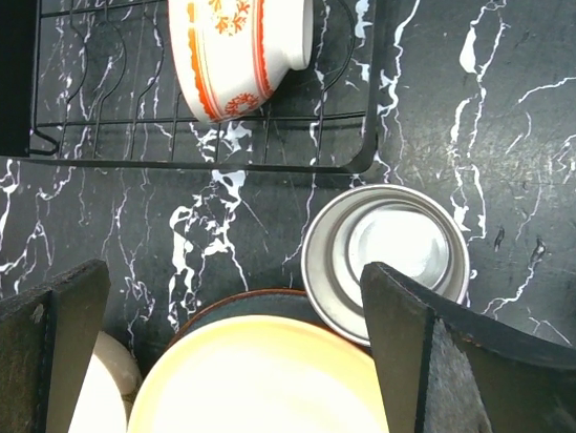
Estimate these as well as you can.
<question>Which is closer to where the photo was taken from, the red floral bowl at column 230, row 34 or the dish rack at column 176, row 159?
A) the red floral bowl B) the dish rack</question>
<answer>A</answer>
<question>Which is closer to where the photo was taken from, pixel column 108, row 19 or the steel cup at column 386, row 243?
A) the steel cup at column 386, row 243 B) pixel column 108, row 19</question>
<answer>A</answer>
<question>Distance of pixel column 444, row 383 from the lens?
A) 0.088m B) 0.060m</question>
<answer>A</answer>
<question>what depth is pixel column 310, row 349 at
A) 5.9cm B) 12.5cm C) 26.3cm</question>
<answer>C</answer>
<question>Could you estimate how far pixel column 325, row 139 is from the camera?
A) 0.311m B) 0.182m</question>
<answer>A</answer>
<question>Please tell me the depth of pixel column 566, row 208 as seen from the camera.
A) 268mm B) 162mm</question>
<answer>A</answer>
